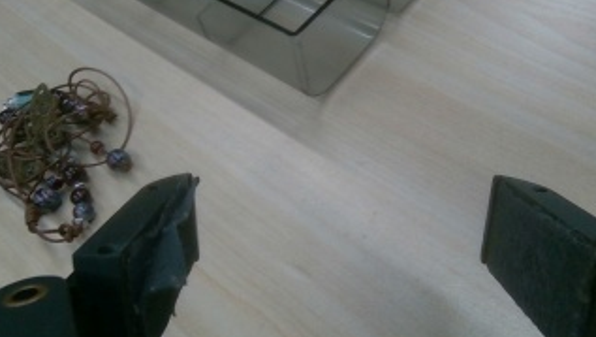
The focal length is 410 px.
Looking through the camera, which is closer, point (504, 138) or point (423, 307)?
point (423, 307)

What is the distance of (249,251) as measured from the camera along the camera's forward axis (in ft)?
0.509

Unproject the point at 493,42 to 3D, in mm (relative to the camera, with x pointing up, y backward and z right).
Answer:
(57, -183, 88)

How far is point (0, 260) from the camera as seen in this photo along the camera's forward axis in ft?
0.558

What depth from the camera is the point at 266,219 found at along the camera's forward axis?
0.525 ft

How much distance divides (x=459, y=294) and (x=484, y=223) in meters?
0.028

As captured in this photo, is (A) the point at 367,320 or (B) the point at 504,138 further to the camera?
(B) the point at 504,138

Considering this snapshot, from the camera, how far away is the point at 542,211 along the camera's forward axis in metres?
0.074

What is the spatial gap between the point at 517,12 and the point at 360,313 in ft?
0.511

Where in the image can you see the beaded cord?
[53, 157]

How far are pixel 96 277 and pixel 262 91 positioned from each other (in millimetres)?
139

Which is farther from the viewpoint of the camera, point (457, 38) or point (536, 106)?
point (457, 38)

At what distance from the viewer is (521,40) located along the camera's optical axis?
18.1 centimetres

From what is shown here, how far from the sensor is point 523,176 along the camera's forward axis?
0.499 ft

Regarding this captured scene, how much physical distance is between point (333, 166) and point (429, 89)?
0.055 metres

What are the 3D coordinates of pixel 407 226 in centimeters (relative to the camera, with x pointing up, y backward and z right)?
(-2.1, -15.0, 4.0)

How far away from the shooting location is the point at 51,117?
0.183 m

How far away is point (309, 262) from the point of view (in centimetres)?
14.9
